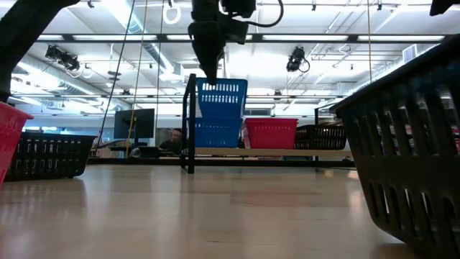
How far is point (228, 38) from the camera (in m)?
0.505
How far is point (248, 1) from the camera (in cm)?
49.2
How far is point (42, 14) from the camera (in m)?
0.408
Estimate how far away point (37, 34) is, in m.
0.422
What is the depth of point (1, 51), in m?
0.380
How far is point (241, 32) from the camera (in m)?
0.469
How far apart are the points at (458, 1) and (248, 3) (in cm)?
34.0
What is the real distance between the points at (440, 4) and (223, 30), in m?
0.331
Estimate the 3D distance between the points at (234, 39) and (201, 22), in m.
0.119
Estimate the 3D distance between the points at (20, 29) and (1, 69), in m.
0.074
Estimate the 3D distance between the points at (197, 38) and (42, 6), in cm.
26.8
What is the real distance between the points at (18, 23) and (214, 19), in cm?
32.6
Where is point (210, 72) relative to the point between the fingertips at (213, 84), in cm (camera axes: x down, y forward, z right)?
-2.3, -1.3, -0.5
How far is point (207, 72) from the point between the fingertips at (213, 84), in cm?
2.8
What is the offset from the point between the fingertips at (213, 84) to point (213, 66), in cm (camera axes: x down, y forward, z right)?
-3.4, -1.6, 0.1
